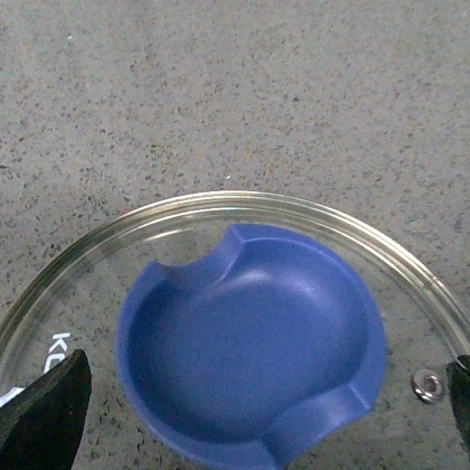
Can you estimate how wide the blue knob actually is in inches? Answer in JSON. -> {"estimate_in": 2.2}
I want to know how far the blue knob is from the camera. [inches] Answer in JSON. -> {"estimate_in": 4.0}
